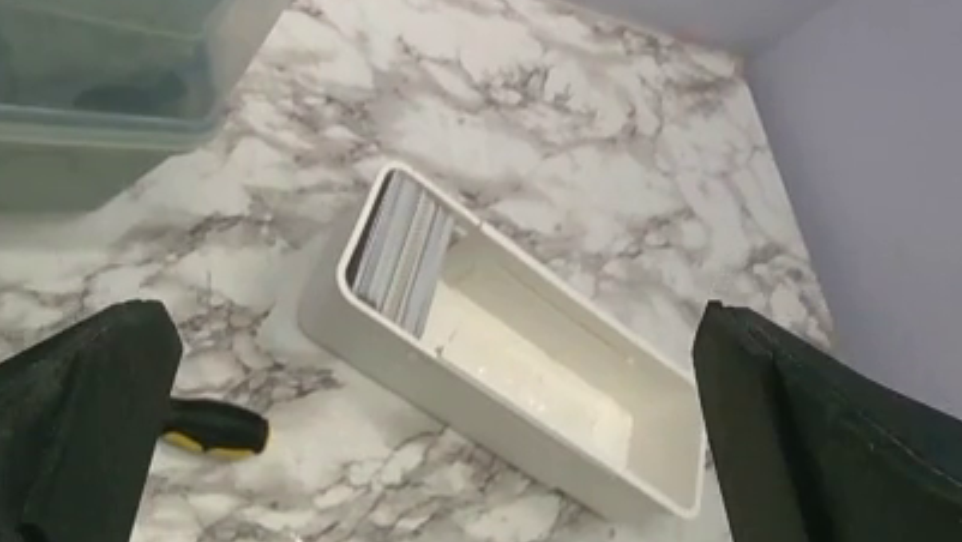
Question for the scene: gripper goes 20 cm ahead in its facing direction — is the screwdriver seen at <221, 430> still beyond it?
no

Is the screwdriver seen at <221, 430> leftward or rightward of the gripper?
left

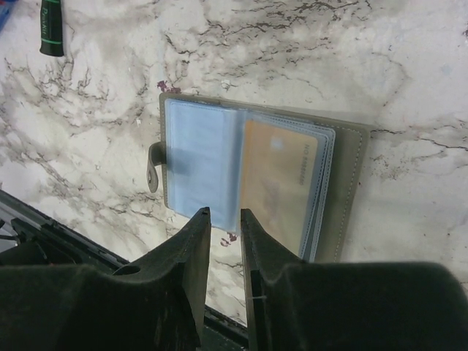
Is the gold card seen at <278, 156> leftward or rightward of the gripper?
right

